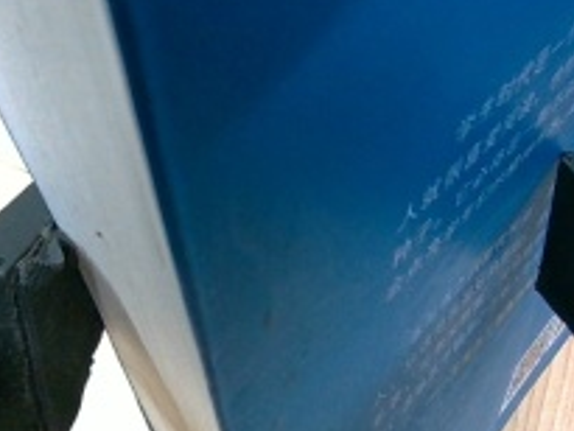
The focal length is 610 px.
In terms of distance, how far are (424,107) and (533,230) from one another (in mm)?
53

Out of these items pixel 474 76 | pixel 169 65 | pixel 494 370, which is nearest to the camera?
pixel 169 65

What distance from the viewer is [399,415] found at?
95 mm

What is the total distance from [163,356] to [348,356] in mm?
22

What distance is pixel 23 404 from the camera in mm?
75

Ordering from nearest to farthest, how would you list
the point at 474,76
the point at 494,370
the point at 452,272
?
the point at 474,76 < the point at 452,272 < the point at 494,370

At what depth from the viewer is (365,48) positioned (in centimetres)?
4.8

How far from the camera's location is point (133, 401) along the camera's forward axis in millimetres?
207

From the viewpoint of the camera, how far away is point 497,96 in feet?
0.225

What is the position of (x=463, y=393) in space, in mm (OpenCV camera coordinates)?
(36, 36, 122)

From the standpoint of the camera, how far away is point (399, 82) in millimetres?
54

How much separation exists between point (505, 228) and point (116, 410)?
0.159 meters

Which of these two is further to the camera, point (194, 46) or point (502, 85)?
point (502, 85)

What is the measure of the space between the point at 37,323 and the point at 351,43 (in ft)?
0.167

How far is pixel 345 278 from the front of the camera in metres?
0.063

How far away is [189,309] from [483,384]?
10.4cm

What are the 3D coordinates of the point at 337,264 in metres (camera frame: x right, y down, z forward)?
(0.005, 0.005, 0.061)

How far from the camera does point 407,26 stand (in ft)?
0.166

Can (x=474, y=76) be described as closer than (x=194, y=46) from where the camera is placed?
No

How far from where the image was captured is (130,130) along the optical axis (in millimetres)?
39

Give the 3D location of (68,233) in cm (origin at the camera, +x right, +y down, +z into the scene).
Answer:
(-2.7, 0.2, 7.5)

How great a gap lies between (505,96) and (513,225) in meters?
0.029

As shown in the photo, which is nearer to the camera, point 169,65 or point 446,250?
point 169,65
